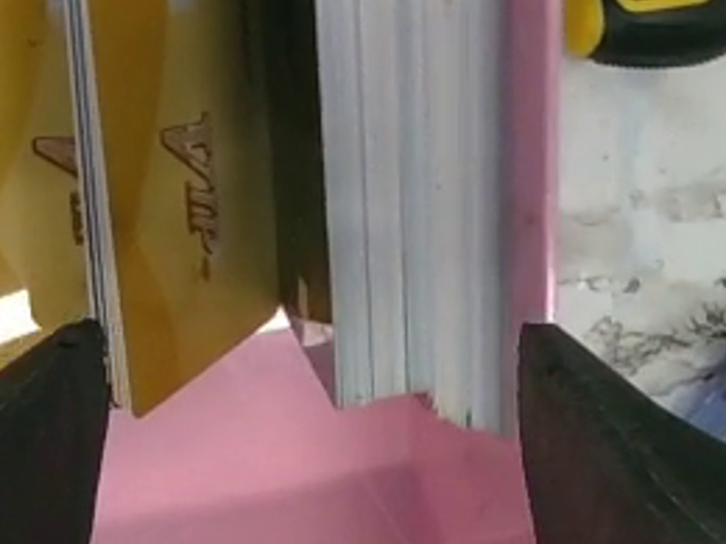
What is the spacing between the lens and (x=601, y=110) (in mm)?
258

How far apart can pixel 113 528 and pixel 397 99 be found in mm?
134

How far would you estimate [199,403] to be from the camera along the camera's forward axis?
0.250 metres

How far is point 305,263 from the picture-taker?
0.202m

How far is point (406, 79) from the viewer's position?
17.7 cm

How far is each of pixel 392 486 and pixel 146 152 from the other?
0.117m

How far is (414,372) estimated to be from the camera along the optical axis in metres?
0.197

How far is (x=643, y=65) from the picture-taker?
23.9cm

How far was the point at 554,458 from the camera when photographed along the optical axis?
12.0cm

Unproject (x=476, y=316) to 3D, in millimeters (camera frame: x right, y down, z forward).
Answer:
(20, 8, 196)

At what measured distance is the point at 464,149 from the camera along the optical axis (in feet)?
0.601

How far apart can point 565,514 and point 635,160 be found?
6.57 inches

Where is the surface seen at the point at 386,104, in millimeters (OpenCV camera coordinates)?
(4, -27, 178)

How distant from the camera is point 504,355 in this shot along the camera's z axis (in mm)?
199

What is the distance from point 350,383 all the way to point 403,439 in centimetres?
7.7

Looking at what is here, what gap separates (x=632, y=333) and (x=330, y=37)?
143 millimetres

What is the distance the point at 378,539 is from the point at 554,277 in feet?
0.372

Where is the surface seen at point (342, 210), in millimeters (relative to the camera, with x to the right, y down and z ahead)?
(-4, -10, 183)
